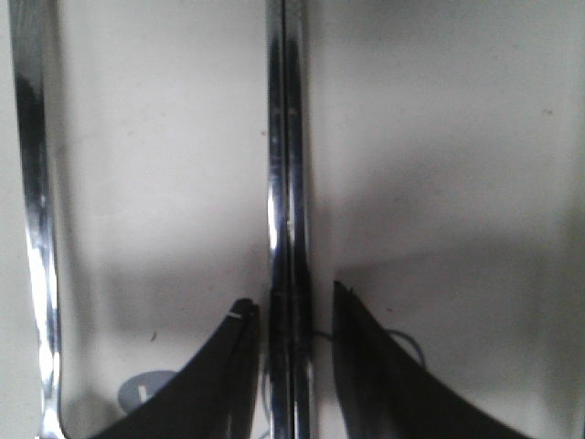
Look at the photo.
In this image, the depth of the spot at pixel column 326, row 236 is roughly 12.5 centimetres.
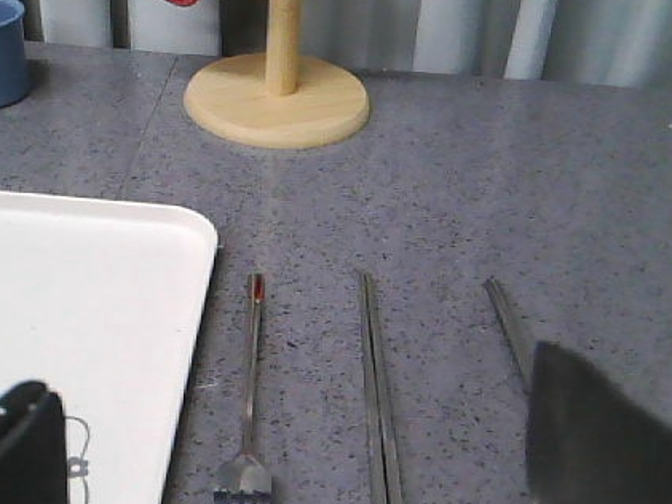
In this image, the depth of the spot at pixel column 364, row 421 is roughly 38.1 centimetres.
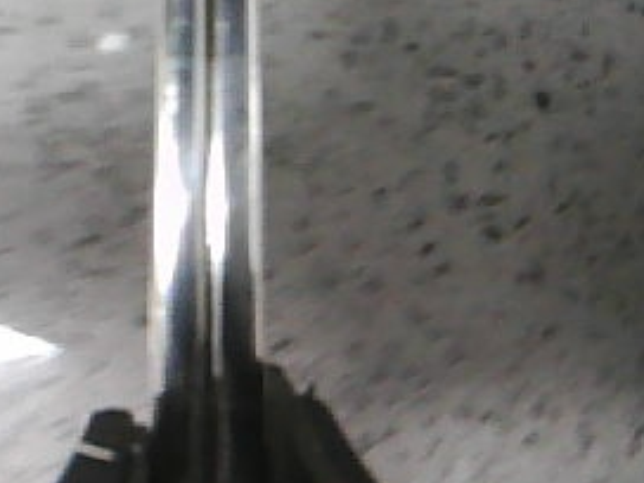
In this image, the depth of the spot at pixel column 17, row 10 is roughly 16.1 centimetres.
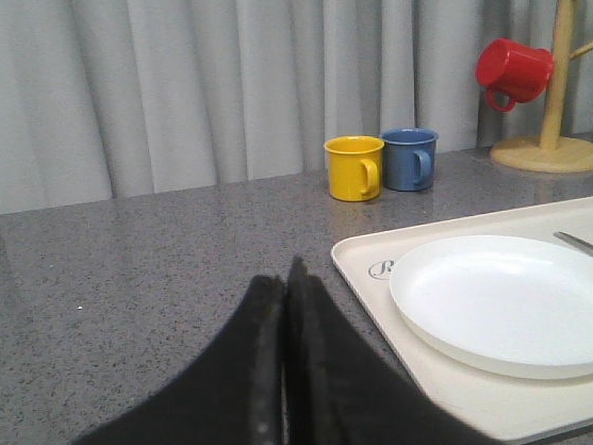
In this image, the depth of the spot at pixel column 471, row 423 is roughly 32.7 centimetres.
